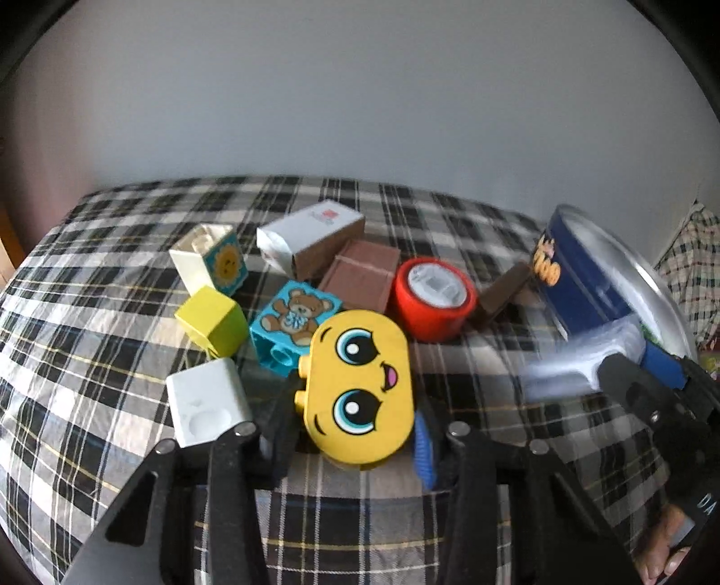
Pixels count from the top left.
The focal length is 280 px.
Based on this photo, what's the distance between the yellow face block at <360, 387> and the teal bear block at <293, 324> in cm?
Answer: 4.7
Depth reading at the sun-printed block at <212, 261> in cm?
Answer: 13.9
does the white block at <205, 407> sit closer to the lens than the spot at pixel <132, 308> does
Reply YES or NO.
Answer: YES
